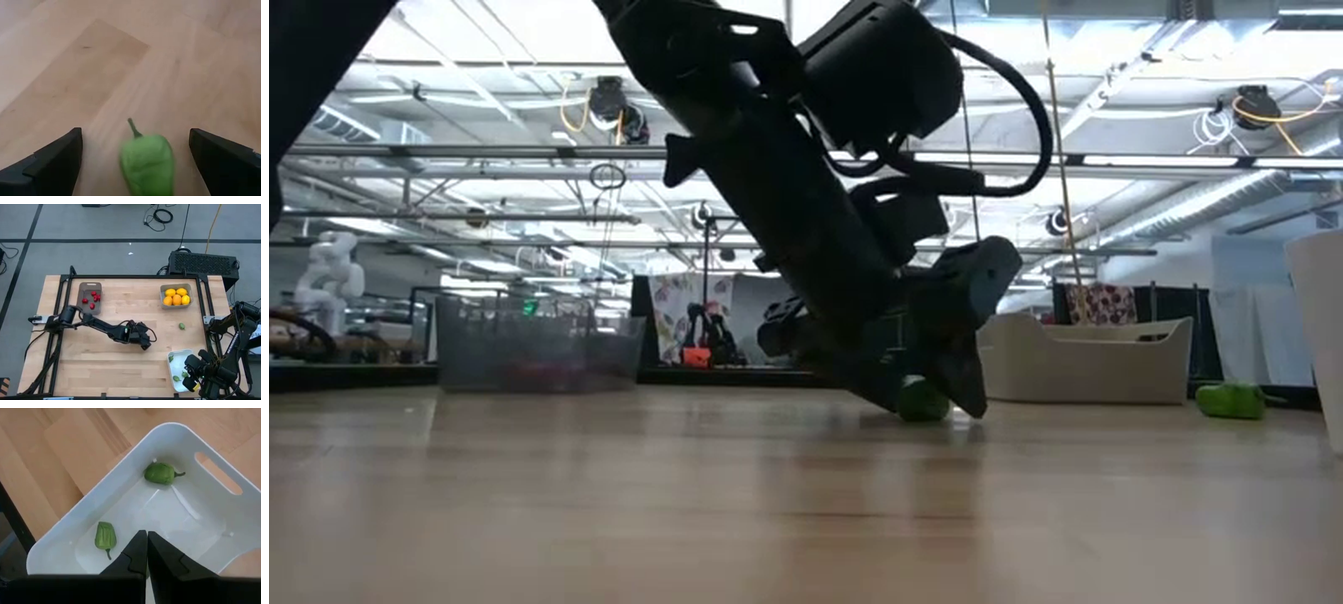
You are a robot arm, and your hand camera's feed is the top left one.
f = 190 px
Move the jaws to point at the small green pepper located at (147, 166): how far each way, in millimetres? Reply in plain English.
5 mm right and 8 mm down to line up with the small green pepper located at (147, 166).
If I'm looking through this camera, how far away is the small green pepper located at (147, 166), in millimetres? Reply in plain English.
Roughly 99 mm from the viewpoint.
